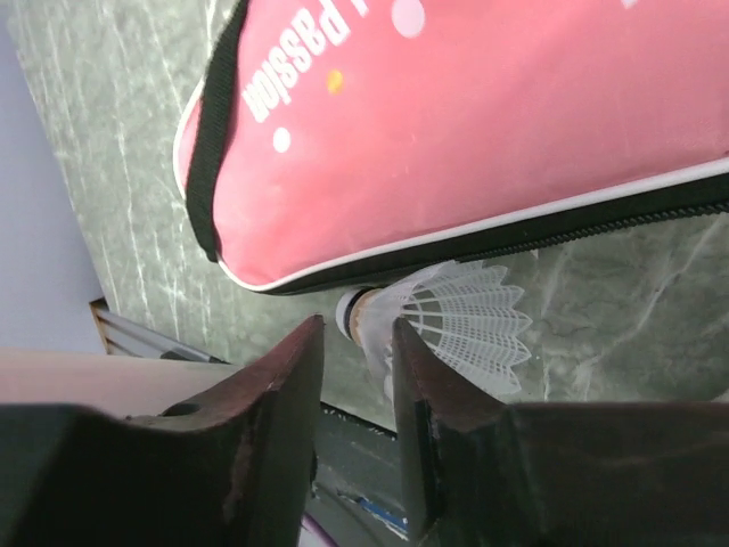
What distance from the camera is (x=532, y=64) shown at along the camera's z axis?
113 millimetres

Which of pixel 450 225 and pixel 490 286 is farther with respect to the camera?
pixel 490 286

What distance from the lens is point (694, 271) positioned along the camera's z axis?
0.122 m

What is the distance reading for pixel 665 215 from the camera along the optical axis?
0.326ft

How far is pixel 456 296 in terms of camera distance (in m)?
0.174

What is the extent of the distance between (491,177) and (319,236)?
84 millimetres

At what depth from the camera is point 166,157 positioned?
30.0 cm

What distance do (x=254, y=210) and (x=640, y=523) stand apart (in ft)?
0.670

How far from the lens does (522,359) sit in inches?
6.62

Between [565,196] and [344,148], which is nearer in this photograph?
[565,196]

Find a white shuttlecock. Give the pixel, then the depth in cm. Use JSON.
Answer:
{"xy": [456, 325], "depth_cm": 17.9}

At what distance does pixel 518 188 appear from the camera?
0.123 meters

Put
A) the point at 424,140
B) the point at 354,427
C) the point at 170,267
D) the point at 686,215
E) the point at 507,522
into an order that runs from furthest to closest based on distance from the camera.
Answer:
1. the point at 170,267
2. the point at 354,427
3. the point at 424,140
4. the point at 686,215
5. the point at 507,522

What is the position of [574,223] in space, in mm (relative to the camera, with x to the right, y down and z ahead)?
(52, -12, 115)

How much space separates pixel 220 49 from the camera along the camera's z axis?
192 millimetres

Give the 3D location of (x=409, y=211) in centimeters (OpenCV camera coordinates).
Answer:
(1.2, -2.0, 15.2)

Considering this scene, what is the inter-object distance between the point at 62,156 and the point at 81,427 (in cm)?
51.8
